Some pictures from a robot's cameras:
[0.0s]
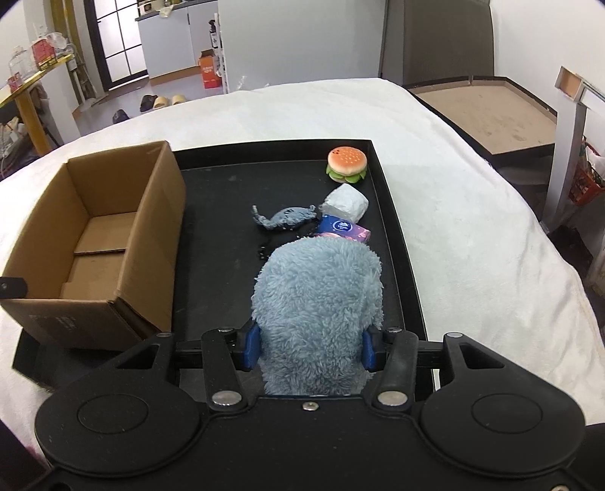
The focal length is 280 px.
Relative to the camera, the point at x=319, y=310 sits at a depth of 10.8 cm.
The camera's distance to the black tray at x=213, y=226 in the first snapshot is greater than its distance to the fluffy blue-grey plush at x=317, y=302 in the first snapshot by 18.9 cm.
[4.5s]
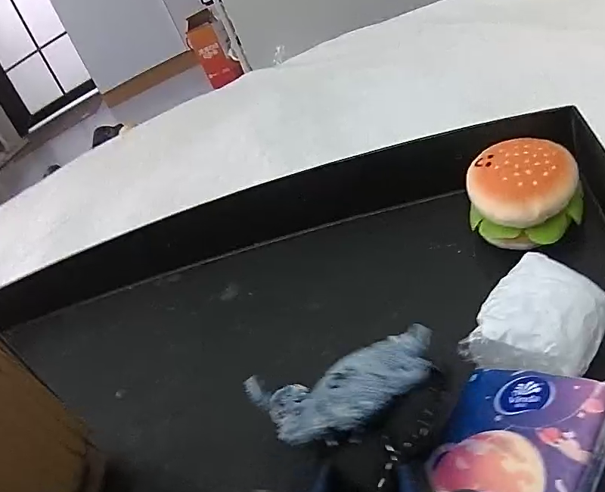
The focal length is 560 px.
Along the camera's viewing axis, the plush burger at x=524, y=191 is 20.4 cm out.
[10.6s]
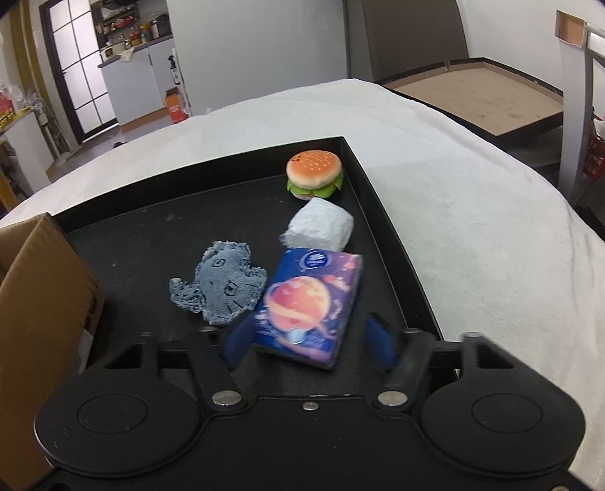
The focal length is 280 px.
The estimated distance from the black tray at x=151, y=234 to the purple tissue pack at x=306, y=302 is 18.0 cm.
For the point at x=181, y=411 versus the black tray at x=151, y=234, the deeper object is the black tray at x=151, y=234.
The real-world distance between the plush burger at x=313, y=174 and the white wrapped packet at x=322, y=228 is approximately 6.3 cm.
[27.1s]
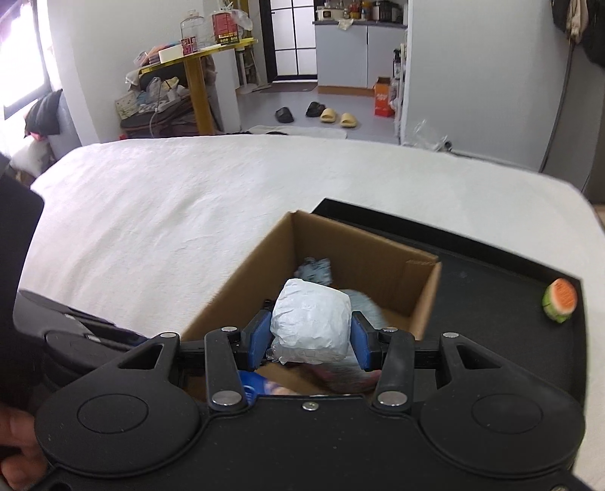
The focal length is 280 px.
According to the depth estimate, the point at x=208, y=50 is 69.7 cm from the camera.
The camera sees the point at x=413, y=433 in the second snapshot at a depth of 12.6 cm.
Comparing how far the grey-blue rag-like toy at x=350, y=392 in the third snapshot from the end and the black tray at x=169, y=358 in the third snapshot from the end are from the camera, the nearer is the grey-blue rag-like toy.
